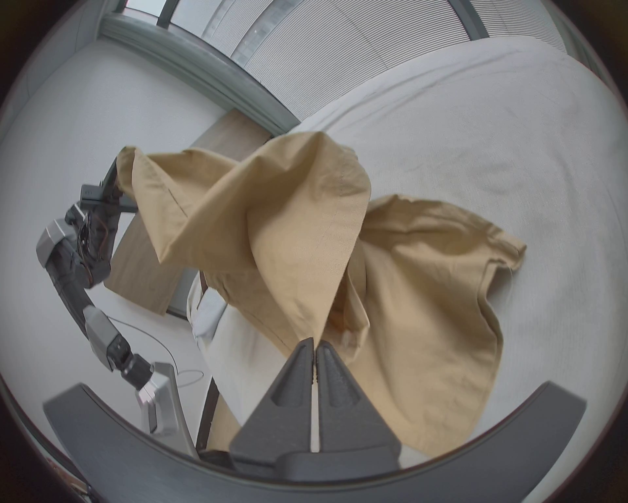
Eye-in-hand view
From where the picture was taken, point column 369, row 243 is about 7.2 inches away.
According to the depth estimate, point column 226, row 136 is 38.7 inches from the camera.
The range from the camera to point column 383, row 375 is 4.6 inches.
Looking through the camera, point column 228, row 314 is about 14.8 inches away.
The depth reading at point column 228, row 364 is 11.2 inches.
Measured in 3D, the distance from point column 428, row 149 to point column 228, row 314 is 20.3 inches.
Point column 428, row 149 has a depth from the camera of 7.6 inches.
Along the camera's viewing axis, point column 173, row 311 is 29.1 inches out.
